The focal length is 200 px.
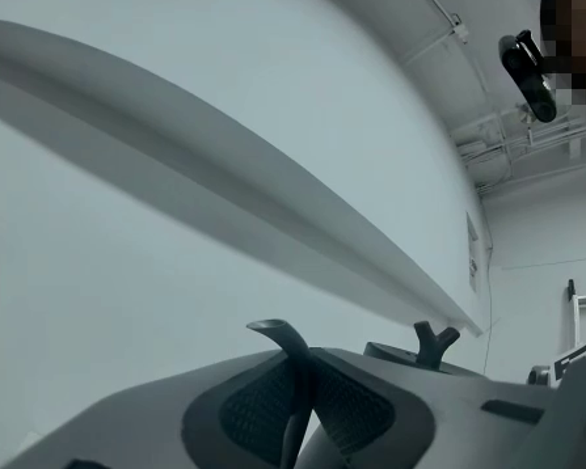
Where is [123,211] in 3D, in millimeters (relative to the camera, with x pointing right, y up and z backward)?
(-327, 51, -321)

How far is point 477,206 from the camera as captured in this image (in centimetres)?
157.8

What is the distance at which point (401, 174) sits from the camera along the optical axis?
22.73 inches

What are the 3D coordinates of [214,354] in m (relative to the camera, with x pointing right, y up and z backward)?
(-0.166, -0.246, -0.353)

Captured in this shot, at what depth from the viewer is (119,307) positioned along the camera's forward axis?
28.4 centimetres

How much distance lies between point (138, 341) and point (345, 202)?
49.3 cm

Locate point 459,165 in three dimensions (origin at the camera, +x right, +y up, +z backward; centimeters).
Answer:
(136.0, 60.2, -131.4)

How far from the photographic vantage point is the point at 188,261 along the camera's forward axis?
37.0 centimetres

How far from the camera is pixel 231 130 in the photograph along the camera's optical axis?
0.324 m

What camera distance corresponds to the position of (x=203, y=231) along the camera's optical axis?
0.399m

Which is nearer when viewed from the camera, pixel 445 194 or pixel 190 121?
pixel 190 121

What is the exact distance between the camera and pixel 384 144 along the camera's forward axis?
21.88 inches

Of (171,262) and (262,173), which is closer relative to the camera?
(171,262)

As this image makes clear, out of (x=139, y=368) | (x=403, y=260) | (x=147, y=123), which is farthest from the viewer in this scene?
(x=403, y=260)

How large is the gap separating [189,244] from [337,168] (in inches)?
13.49

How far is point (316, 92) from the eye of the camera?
429mm

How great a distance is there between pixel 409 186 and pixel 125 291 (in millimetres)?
804

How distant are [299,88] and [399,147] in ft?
1.357

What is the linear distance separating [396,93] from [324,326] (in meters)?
1.034

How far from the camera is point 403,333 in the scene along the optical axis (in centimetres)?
71.4

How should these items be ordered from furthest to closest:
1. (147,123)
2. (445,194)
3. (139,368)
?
(445,194), (147,123), (139,368)

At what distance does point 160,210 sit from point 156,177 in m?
0.073
